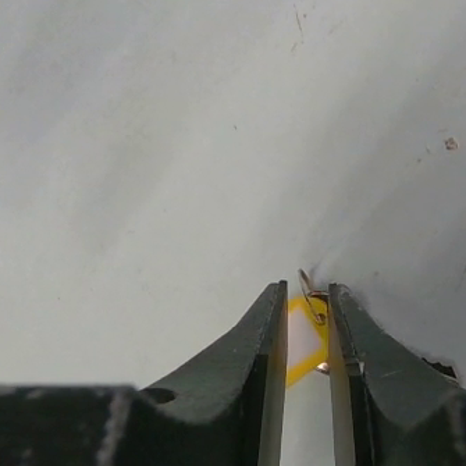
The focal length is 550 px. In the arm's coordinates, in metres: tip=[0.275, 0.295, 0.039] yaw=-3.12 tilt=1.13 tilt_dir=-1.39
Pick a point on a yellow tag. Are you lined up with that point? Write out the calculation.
Yellow tag: at (306, 335)
Spot straight below the gripper: (333, 305)
Offset right in the picture ≈ -0.008 m
Offset up in the picture ≈ -0.010 m
Picture right, in the arm's axes = (cos(yaw), sin(yaw)) = (cos(-3.12), sin(-3.12)) = (-1.000, -0.022)
Picture up, in the arm's axes = (-sin(yaw), cos(yaw)) = (0.022, -1.000)
Move = offset right · picture right + offset up · picture up = -0.008 · (-1.000, -0.022) + (-0.010) · (0.022, -1.000) = (0.008, 0.010) m
Goal = tip + move = (0.275, 0.295) + (0.008, 0.010) = (0.283, 0.305) m
Distance to move = √(0.008² + 0.010²) = 0.013 m
Lined up (within 0.02 m)? 0.013 < 0.02, so yes
